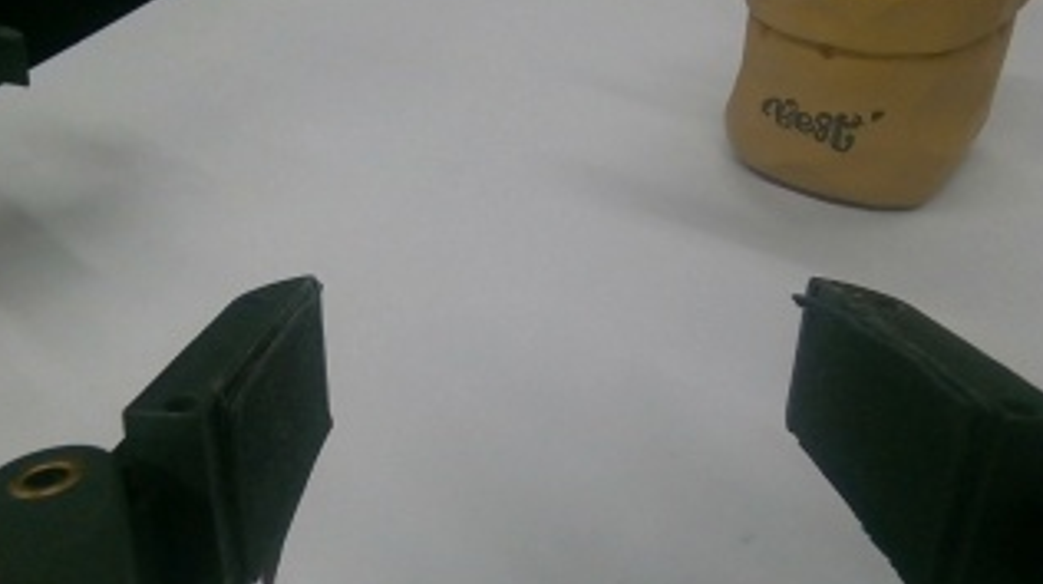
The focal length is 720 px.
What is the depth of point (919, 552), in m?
0.08
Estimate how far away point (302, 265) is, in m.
0.29
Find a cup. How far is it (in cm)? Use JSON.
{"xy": [859, 100], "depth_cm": 21.4}
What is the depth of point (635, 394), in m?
0.22
